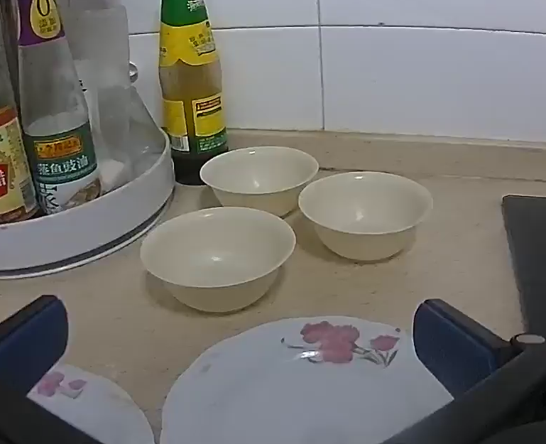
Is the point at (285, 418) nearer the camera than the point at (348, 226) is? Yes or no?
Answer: yes
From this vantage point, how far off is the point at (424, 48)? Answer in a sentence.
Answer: It's 548 mm away.
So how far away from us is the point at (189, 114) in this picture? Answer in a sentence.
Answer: It's 564 mm away.
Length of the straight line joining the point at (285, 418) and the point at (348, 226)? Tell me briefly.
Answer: Roughly 237 mm.
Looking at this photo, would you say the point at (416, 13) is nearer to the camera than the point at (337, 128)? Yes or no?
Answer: yes
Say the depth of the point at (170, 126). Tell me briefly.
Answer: 581 mm from the camera.
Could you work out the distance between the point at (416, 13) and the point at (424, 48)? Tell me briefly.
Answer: About 40 mm apart.
